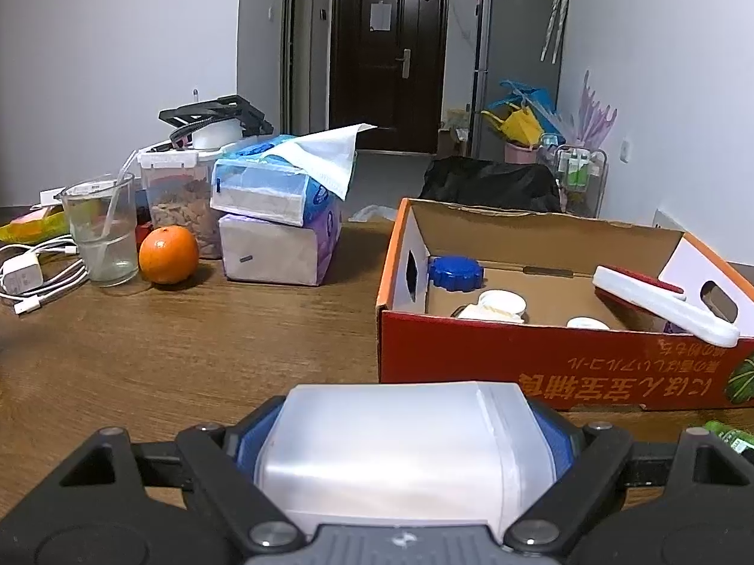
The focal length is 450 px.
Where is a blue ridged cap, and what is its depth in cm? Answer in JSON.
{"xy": [453, 273], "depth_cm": 42.1}
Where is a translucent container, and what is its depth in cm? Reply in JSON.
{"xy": [439, 454], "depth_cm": 9.9}
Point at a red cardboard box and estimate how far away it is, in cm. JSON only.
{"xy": [543, 257], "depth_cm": 46.5}
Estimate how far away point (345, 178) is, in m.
0.43
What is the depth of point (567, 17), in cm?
232.3
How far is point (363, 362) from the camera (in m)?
0.32
